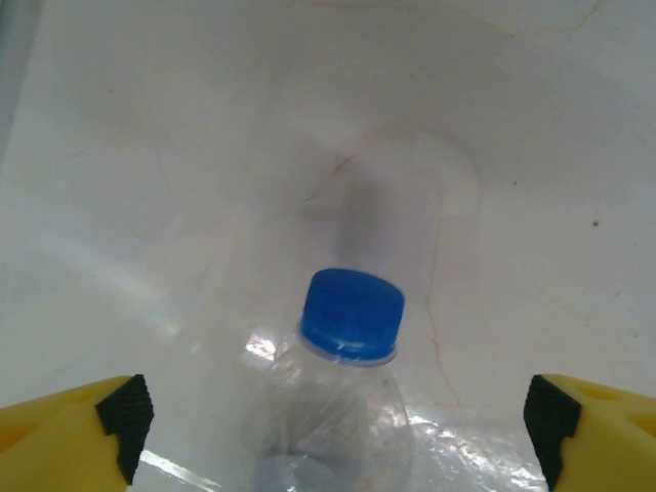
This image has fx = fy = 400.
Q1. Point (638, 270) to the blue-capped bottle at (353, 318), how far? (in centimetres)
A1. 11.0 centimetres.

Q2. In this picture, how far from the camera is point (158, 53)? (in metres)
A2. 0.148 metres.

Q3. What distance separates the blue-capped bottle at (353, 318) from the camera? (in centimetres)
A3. 11.5 centimetres.

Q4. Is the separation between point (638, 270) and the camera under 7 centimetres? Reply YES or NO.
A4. NO.

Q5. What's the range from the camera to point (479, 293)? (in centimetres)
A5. 15.3 centimetres.

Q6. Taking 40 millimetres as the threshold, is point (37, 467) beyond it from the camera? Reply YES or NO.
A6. YES.

